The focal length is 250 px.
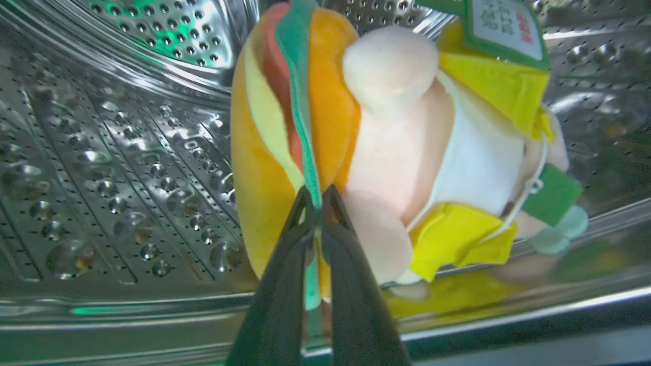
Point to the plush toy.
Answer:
[396,142]

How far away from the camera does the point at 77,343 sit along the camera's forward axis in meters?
0.093

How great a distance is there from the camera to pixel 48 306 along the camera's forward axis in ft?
0.330

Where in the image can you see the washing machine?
(127, 152)
